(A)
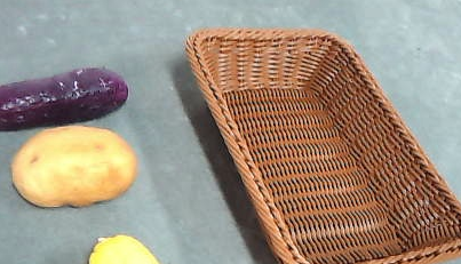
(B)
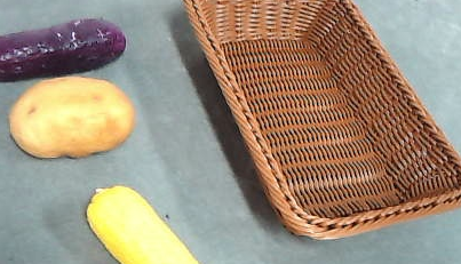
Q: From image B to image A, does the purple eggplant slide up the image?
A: no
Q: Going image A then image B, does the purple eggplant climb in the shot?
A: yes
